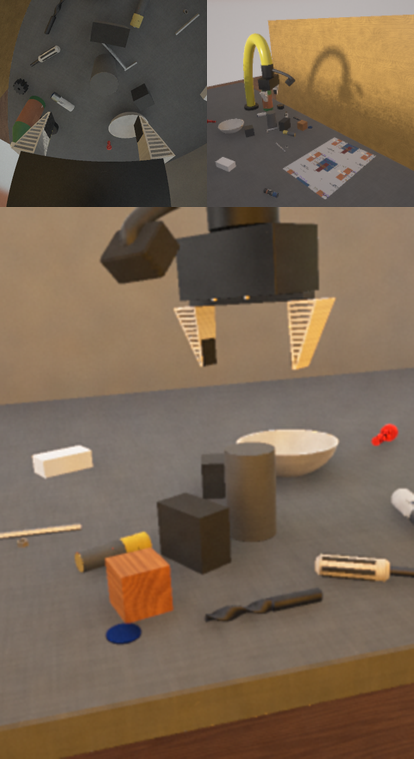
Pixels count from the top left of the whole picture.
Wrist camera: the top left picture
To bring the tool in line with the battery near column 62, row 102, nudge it left.
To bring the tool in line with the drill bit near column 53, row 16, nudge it left.
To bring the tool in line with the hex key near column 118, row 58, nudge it right.
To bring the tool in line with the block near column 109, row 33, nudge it right.
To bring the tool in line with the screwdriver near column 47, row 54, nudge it left.
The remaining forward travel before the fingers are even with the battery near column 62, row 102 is 14 centimetres.
